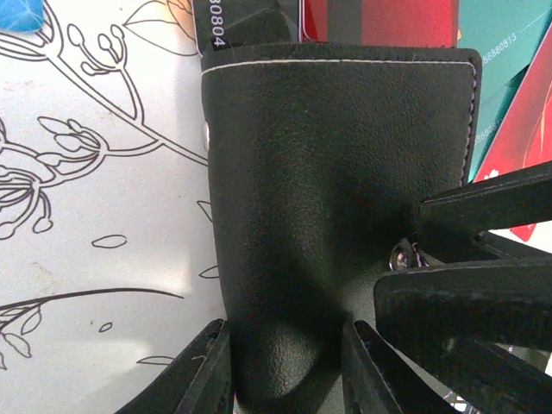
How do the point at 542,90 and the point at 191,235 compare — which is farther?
the point at 542,90

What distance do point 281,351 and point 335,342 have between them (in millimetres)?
15

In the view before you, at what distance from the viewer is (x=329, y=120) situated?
76 mm

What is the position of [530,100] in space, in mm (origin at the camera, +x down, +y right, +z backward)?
(-41, 97, -139)

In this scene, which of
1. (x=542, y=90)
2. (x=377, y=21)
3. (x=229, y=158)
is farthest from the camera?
(x=542, y=90)

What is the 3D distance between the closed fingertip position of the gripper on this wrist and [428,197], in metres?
0.051

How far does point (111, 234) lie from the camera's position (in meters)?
0.082

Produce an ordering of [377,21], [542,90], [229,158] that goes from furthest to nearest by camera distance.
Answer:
1. [542,90]
2. [377,21]
3. [229,158]

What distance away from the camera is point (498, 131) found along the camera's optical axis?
134 mm

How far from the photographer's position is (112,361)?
0.086 metres

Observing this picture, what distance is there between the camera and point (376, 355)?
7.2 cm

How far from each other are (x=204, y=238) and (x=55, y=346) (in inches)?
1.54

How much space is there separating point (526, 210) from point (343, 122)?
0.044 meters

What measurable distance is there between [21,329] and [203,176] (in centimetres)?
4.9

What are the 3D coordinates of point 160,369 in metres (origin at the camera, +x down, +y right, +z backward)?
(0.040, -0.028, -0.092)

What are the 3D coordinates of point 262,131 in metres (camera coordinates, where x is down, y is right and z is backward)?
(-0.015, -0.003, -0.072)

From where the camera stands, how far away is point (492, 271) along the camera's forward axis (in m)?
0.059

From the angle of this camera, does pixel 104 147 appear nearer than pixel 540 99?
Yes

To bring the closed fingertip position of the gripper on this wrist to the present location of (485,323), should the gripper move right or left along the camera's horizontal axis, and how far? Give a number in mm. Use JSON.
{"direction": "right", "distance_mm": 30}

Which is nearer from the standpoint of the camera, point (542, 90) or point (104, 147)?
point (104, 147)

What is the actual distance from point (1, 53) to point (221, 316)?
0.241ft

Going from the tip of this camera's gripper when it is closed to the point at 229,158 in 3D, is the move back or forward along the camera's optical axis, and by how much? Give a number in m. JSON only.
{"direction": "back", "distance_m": 0.020}

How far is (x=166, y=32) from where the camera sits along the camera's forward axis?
0.264 ft

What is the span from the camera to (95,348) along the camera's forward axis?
0.084 metres

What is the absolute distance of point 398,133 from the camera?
8.7 cm

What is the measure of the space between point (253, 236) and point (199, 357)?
2.6 cm

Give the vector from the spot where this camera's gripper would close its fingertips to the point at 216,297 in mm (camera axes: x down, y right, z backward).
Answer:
(-11, -19, -1)
